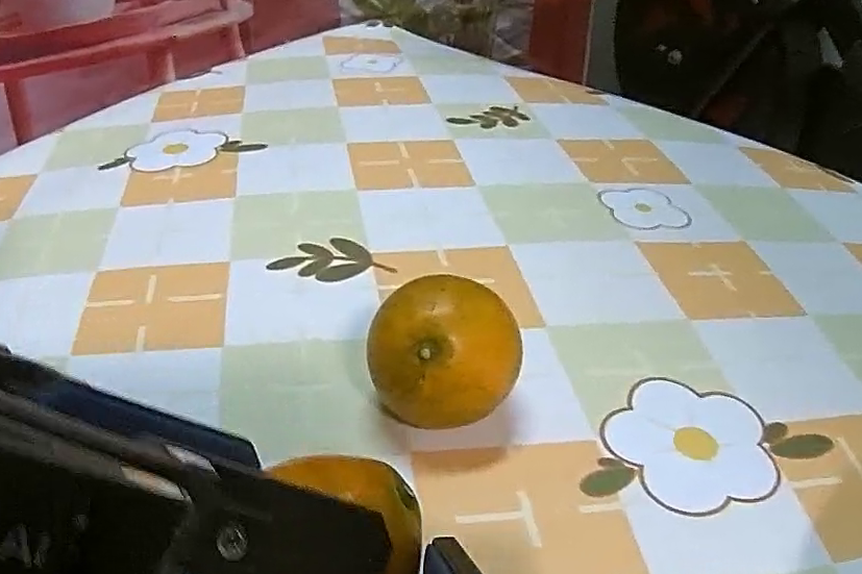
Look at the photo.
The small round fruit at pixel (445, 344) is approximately 4 cm in width.
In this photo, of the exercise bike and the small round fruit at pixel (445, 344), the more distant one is the exercise bike.
